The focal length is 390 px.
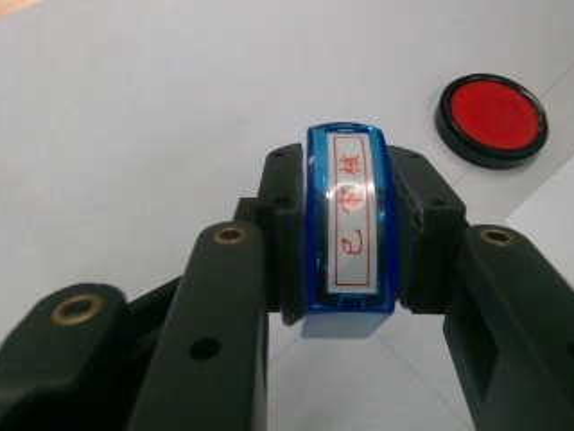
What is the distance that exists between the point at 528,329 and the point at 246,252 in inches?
1.91

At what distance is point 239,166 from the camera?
0.751 feet

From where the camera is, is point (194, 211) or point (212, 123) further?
point (212, 123)

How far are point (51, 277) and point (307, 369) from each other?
13.2 cm

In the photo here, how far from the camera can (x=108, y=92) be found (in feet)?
0.830

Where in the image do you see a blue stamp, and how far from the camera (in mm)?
(347, 223), 85 mm

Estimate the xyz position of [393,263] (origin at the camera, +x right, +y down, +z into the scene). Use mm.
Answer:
(25, 11, 90)

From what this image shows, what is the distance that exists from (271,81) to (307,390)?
0.619 ft

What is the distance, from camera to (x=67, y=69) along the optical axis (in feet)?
0.858

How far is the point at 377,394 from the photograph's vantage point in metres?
0.173

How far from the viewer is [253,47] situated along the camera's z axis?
274 mm

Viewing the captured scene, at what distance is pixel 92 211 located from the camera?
21.5cm

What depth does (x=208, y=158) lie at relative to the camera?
0.231 metres

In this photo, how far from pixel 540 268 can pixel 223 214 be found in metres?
0.168

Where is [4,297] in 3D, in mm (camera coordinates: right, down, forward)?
(-133, 39, 193)

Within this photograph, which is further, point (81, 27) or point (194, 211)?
point (81, 27)

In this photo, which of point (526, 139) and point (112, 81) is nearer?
point (526, 139)

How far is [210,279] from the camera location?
0.223 ft
